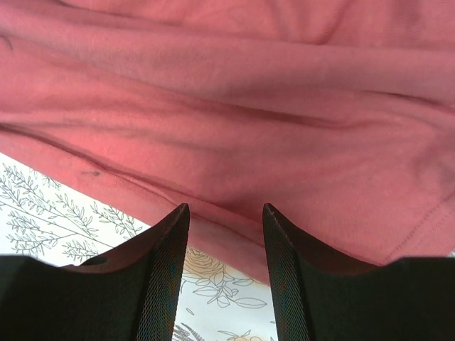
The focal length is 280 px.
Q1. The cloth @ (308, 106) left of the gripper?
A1. no

Q2. What is the depth gap between the gripper fingertips and the cloth @ (308, 106), along the approach direction only in centimetres?
A2. 3.5

